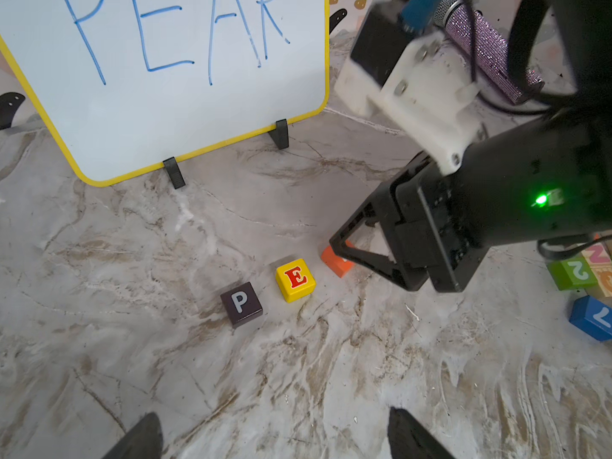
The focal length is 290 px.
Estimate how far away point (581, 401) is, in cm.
25.6
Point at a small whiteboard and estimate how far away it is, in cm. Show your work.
Pixel: (151, 80)
Endpoints: (26, 92), (327, 92)
Apparent span = 327 - 26 = 301 px
True span: about 30.1 cm
Depth = focal length * true span / apparent span = 290 * 30.1 / 301 = 29.0 cm
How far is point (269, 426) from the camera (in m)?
0.231
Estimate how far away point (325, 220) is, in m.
0.320
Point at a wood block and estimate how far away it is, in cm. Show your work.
Pixel: (610, 289)
Endpoints: (605, 266), (608, 300)
Apparent span = sqrt((608 - 605)^2 + (300 - 266)^2) = 34 px
True span: about 3.5 cm
Depth = focal length * true span / apparent span = 290 * 3.5 / 34 = 29.9 cm
